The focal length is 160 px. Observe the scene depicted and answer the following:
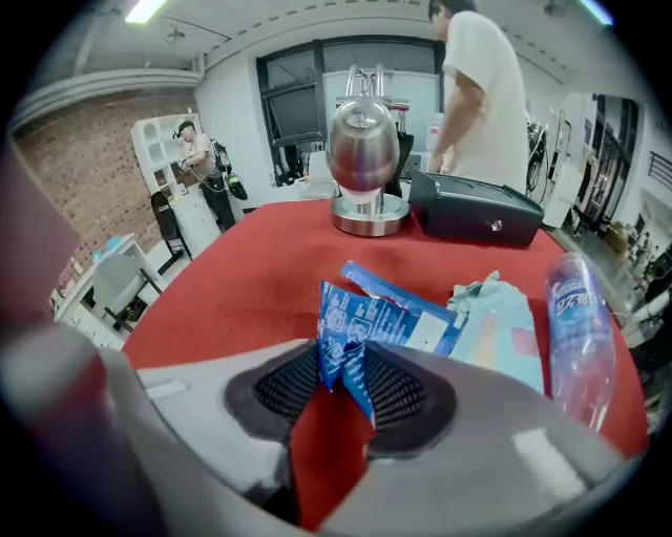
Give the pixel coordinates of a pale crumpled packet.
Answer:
[505,331]

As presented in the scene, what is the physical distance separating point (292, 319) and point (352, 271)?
7.7 cm

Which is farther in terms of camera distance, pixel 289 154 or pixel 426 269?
pixel 289 154

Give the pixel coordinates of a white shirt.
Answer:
(500,100)

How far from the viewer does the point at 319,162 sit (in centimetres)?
193.3

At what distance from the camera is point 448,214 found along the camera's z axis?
0.200m

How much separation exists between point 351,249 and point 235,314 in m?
0.163

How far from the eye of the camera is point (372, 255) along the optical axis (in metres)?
0.205

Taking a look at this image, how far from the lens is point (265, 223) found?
313 mm

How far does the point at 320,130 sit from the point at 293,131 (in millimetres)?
463

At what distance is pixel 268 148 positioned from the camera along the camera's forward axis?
2.062 m

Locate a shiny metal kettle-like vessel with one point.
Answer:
(362, 156)

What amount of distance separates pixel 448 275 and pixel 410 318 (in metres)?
0.090

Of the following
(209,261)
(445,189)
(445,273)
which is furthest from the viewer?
(209,261)

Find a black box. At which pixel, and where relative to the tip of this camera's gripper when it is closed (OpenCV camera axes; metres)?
[479,221], offset (0.220, -0.117, 0.087)

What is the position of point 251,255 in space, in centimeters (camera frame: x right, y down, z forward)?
(-13.8, -1.3, 22.9)

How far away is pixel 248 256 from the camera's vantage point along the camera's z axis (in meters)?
0.227

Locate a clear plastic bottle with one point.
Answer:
(575, 320)

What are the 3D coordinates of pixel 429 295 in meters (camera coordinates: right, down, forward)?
(0.092, 0.033, 0.149)

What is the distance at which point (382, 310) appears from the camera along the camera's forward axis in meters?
0.124

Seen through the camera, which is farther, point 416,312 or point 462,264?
point 462,264

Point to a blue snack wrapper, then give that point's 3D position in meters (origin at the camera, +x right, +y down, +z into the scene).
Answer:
(362, 320), at (0.017, 0.043, 0.116)

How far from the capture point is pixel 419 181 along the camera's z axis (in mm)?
254
